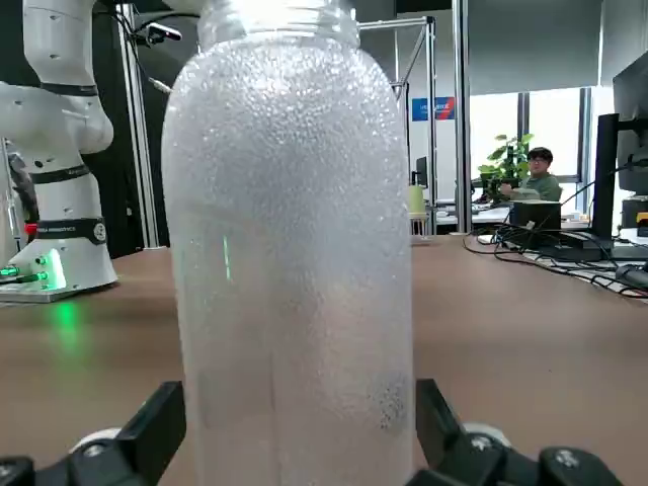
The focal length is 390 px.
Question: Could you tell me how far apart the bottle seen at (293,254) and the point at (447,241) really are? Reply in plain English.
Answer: The bottle seen at (293,254) and the point at (447,241) sit about 47.5 inches from each other.

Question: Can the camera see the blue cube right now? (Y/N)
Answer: N

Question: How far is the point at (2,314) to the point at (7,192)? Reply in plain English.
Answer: The real-world distance between the point at (2,314) and the point at (7,192) is approximately 47.4 inches.

